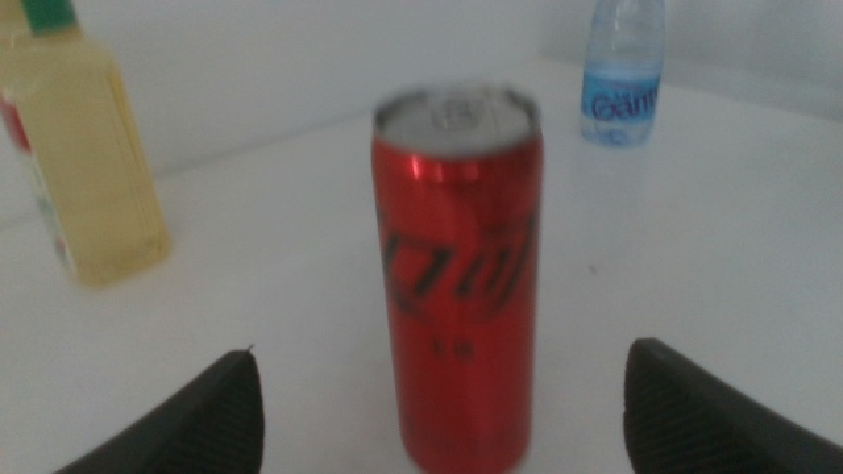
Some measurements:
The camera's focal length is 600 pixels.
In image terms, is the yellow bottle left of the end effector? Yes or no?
yes
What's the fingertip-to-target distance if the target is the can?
around 71 millimetres
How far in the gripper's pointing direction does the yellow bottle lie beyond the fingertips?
around 227 millimetres
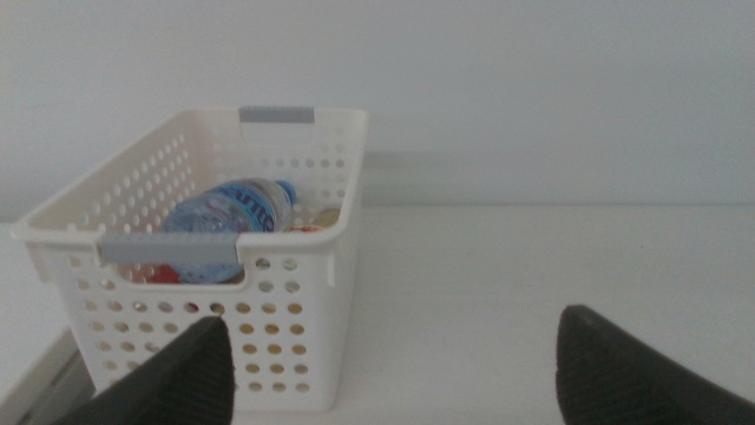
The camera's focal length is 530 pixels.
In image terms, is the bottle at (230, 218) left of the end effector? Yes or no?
yes
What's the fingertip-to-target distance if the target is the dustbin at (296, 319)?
around 194 millimetres
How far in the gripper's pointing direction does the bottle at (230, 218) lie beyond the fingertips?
around 269 millimetres
